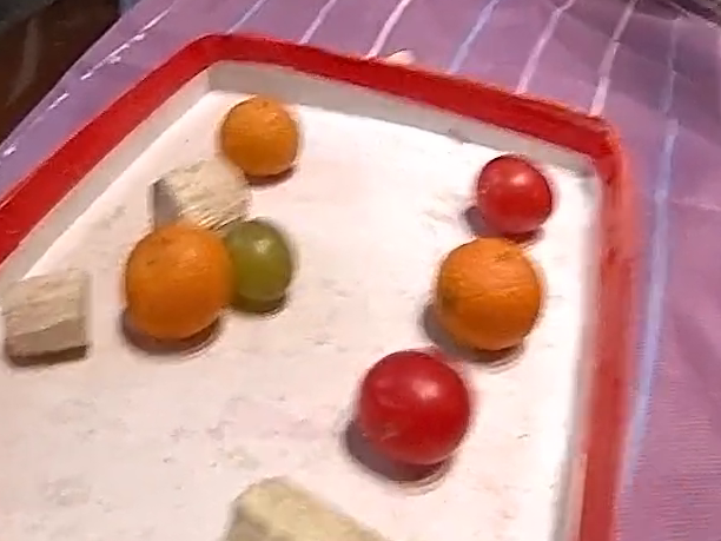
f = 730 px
Query: So if the red tomato at [411, 404] were to go to where the green grape at [260, 251] is, what's that move in the camera's left/right, up/down and forward/back?
Result: left 45 mm, up 46 mm, forward 43 mm
Query: With the gripper fingers opening to 50 mm, is the red tomato at [411, 404] too wide to fit between them?
Result: no
